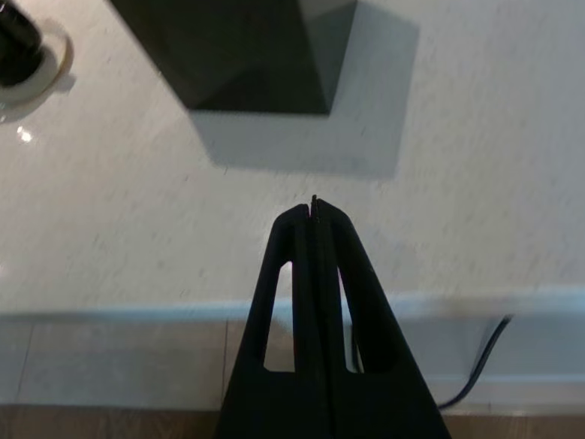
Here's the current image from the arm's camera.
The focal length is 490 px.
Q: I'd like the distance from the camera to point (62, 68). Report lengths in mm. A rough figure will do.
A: roughly 495 mm
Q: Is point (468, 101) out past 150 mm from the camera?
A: yep
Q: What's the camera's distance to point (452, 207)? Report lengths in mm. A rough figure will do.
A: roughly 329 mm
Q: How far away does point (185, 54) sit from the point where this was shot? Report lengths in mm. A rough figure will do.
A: roughly 333 mm
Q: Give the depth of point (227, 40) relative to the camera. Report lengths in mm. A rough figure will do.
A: roughly 310 mm
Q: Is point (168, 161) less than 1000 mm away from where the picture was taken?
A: yep
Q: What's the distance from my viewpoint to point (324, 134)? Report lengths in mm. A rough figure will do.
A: roughly 377 mm
